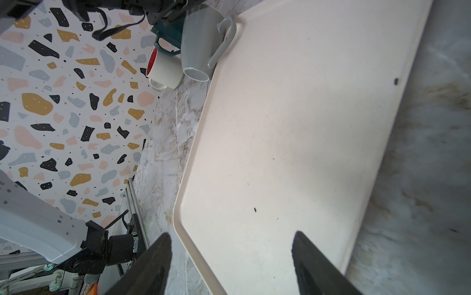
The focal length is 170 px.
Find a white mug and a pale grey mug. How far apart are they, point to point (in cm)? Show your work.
White mug: at (164, 72), depth ~ 43.6 cm
Pale grey mug: at (205, 44), depth ~ 29.3 cm
Offset in the image plane ~ 13.2 cm
Depth offset = 43.6 - 29.3 = 14.3 cm
Straight-line distance = sqrt(offset in the image plane**2 + depth offset**2) = sqrt(13.2**2 + 14.3**2) = 19.5 cm
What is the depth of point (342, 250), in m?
0.130
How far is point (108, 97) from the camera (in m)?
0.583
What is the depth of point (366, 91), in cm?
13.9
